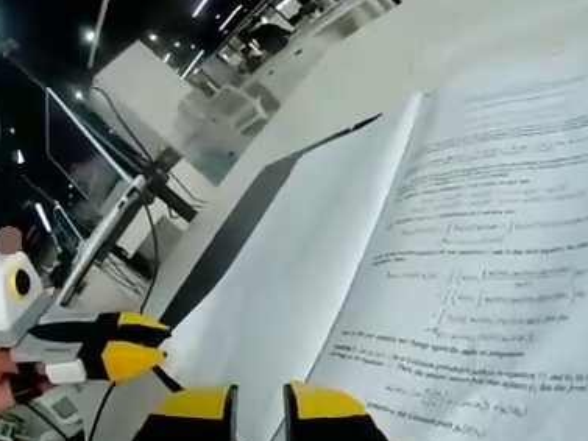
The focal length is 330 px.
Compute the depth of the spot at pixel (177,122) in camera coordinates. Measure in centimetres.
415.1
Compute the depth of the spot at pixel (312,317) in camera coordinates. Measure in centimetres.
18.1
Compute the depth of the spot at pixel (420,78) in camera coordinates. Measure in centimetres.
32.3
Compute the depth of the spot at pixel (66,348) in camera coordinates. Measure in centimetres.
20.0
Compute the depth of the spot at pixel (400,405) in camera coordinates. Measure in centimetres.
10.5
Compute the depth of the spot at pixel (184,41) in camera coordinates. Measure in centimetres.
435.1
